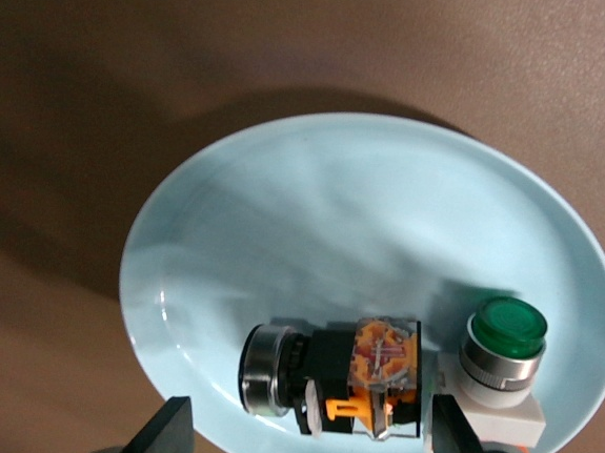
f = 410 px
For lining up with the light blue plate at 348,225, which lateral direction is correct for the gripper?
right
what side of the orange switch at 348,375 is the gripper on, horizontally speaking, in this image?
left
Which side of the image would the green button at 506,361 move toward on its way to the orange switch at 348,375, the left or the right?
left
To reach the green button at 506,361 in this image, which way should the light blue plate at 348,225 go vertically?
down
If the goal is to close the gap to the orange switch at 348,375, should the gripper travel up or down in the image?
up
